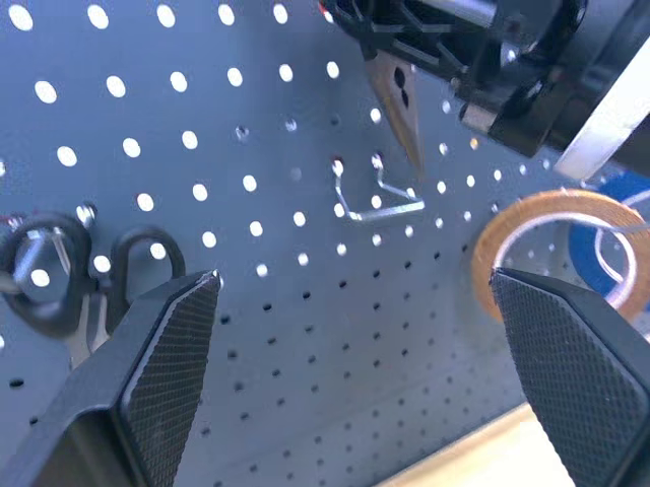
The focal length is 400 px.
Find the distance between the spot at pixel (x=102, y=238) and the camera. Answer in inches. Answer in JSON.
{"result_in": 6.8}

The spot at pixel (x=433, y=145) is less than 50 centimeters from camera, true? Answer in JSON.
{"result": true}

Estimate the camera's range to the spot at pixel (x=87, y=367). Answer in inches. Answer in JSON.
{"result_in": 2.5}

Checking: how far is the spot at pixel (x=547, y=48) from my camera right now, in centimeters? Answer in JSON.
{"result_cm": 10.1}

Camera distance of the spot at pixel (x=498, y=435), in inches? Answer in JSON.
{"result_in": 14.2}

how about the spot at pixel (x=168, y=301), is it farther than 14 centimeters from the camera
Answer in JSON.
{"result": false}

